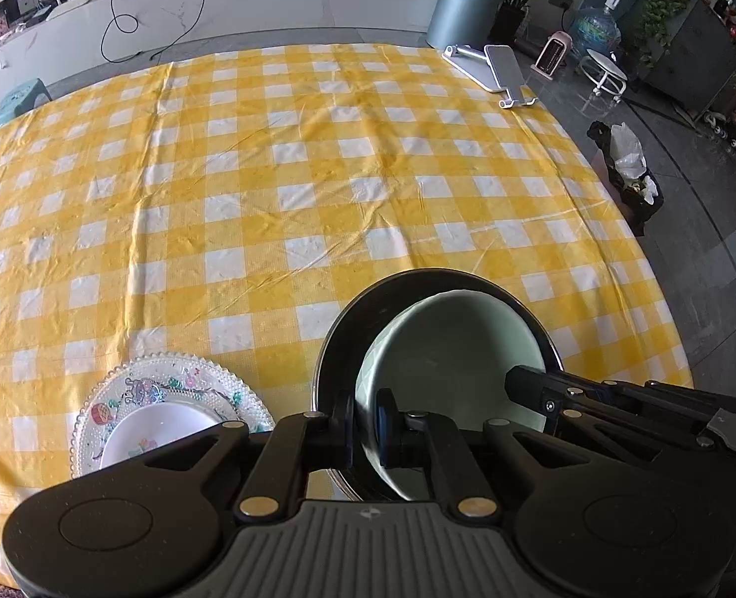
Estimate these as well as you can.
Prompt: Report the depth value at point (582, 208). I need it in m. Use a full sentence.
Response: The distance between the lens and point (582, 208) is 0.360 m.

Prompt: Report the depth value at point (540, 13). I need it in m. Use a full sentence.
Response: The distance between the lens and point (540, 13) is 1.439 m.

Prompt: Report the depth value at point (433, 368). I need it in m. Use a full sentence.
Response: The distance between the lens and point (433, 368) is 0.171 m.

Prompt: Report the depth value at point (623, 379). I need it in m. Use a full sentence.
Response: The distance between the lens and point (623, 379) is 0.275 m.

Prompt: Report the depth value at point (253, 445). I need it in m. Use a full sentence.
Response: The distance between the lens and point (253, 445) is 0.089 m.

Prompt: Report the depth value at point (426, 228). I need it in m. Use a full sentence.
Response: The distance between the lens and point (426, 228) is 0.305 m.

